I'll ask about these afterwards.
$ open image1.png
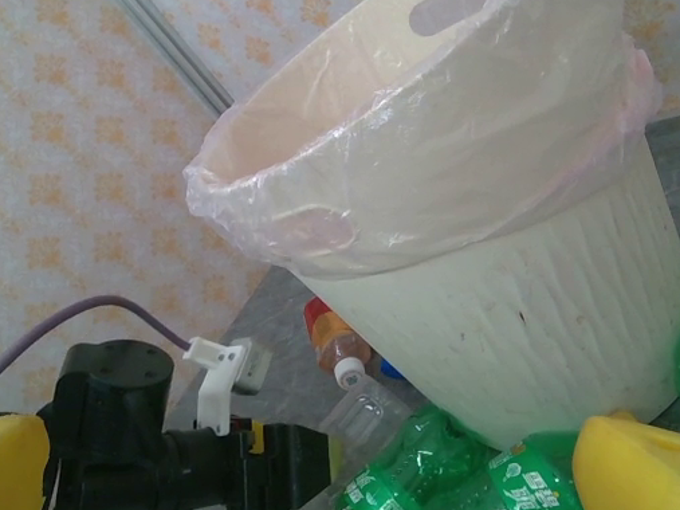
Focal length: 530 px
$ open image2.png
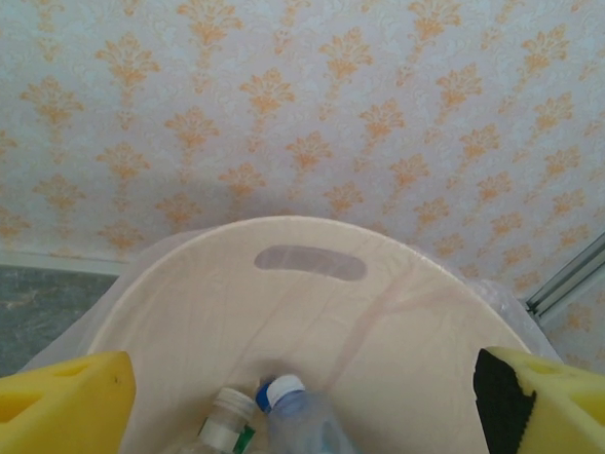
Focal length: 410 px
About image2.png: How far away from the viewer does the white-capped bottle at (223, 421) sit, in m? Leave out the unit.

0.392

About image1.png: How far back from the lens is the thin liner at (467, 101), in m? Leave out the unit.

0.213

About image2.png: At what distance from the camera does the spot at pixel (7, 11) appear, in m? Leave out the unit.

0.349

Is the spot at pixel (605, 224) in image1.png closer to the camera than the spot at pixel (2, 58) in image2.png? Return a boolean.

True

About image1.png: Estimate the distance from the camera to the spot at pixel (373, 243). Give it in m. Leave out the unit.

0.255

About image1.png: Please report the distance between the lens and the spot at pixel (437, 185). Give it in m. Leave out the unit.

0.230

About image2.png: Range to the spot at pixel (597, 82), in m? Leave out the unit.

0.484

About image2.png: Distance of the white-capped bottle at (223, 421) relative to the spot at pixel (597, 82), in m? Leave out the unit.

0.571

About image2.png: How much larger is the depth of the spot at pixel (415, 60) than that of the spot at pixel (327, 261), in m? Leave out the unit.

0.123

